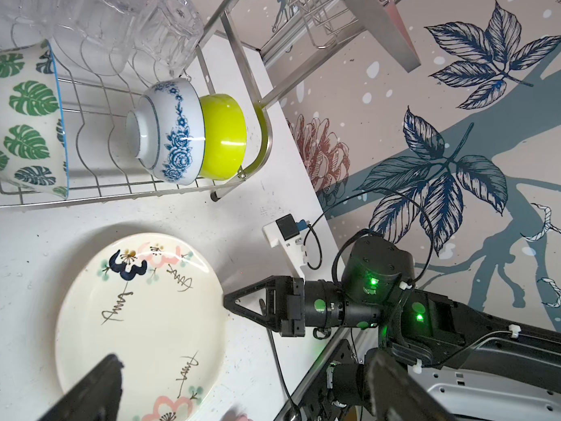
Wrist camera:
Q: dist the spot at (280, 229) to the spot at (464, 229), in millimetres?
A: 504 millimetres
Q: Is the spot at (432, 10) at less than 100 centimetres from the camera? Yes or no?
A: yes
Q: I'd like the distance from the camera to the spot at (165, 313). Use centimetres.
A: 31.5 centimetres
